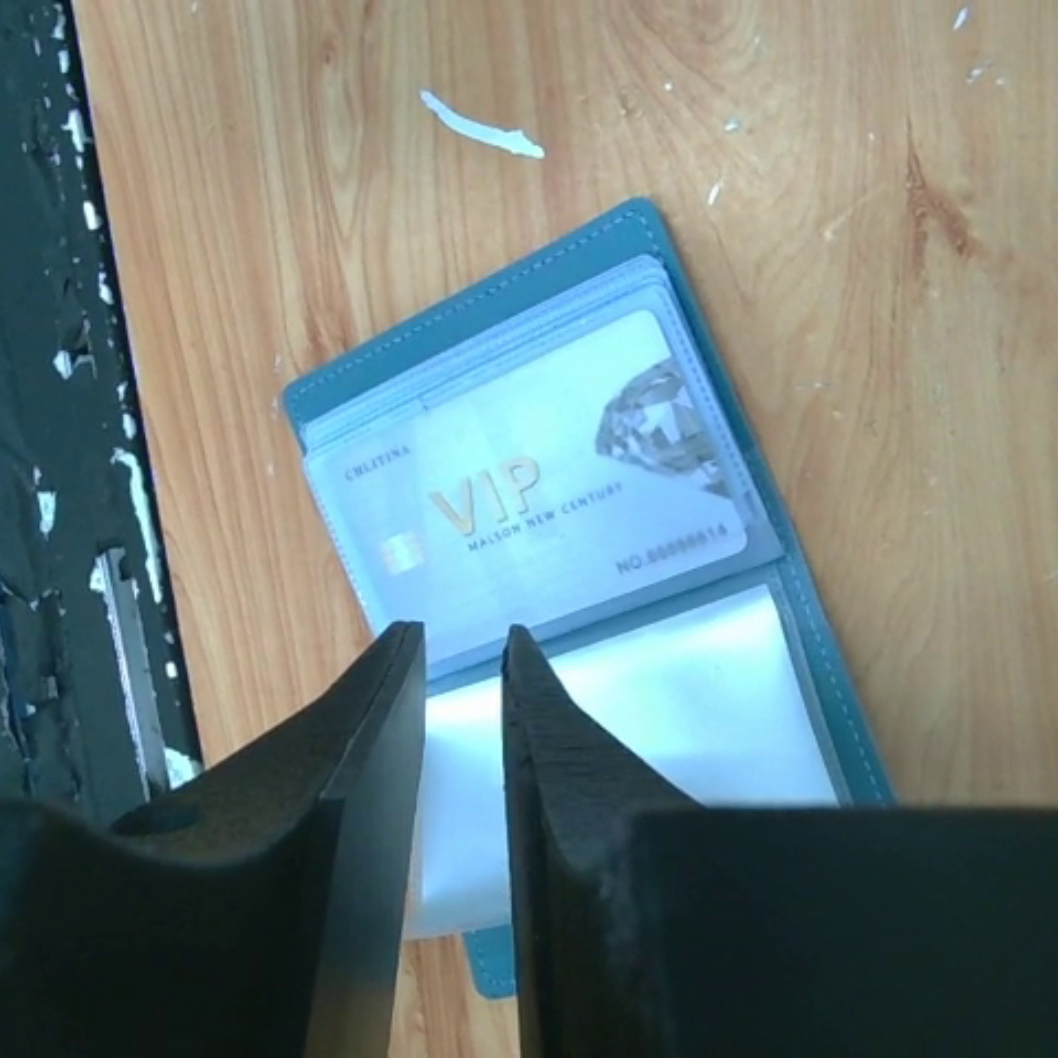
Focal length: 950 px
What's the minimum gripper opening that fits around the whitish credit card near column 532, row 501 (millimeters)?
53 millimeters

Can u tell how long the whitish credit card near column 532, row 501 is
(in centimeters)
9.2 centimeters

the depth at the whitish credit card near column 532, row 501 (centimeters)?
20.9 centimeters

